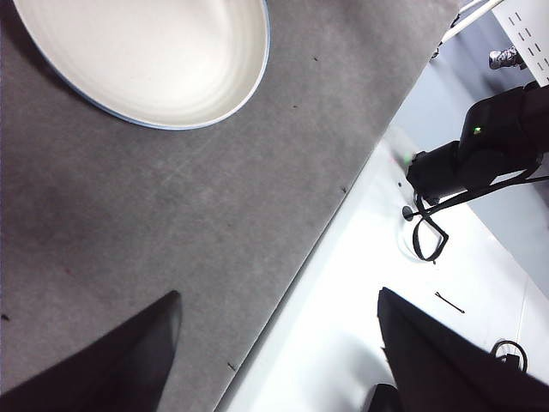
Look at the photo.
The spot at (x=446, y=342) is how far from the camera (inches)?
3.4 inches
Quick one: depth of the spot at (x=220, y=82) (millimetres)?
371 millimetres
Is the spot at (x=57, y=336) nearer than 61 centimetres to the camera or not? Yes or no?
Yes
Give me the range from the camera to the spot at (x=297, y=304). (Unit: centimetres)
36.4 centimetres
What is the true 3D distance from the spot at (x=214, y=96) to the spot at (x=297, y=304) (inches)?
8.2 inches
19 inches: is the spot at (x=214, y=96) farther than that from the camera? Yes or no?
No
